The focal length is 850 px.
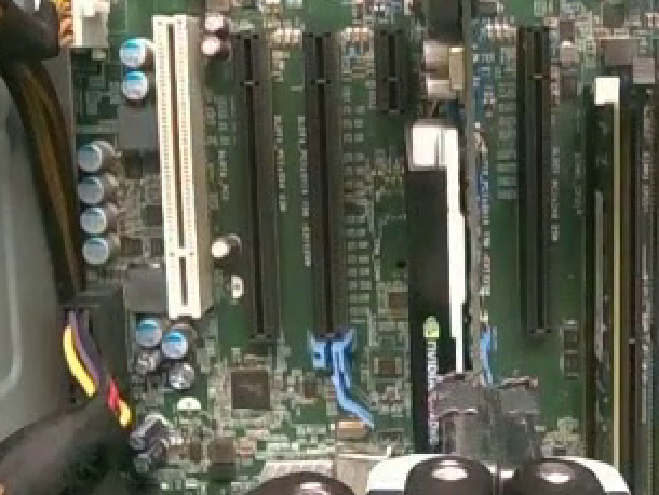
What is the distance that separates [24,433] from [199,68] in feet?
0.346

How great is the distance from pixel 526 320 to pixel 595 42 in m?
0.085

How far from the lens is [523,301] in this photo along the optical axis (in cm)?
25.2

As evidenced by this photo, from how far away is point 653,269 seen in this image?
24.5 centimetres

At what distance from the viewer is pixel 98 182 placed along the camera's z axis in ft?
0.836

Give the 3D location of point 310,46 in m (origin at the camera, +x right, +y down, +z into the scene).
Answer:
(-0.005, -0.057, 0.239)

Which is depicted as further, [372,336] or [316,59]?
[372,336]

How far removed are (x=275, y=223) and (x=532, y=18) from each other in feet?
0.317

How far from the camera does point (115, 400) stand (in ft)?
0.747

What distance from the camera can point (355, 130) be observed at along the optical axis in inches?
9.85

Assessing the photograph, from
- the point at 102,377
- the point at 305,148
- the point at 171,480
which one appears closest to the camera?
the point at 102,377

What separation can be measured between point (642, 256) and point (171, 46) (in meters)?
0.148

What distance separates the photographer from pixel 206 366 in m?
0.269

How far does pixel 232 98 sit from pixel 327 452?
0.111 m

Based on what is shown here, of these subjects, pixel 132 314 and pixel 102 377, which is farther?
pixel 132 314

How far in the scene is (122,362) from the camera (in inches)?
10.31

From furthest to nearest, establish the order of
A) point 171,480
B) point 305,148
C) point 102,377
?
point 171,480
point 305,148
point 102,377

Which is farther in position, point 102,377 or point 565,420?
point 565,420

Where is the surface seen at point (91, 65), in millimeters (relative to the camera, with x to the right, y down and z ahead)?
(-69, -54, 256)

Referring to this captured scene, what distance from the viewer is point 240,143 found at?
0.253 metres

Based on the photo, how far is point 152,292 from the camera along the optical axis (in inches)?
10.36

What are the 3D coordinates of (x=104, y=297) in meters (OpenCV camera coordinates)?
(-0.064, 0.014, 0.257)

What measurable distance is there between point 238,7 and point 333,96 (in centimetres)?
3.8
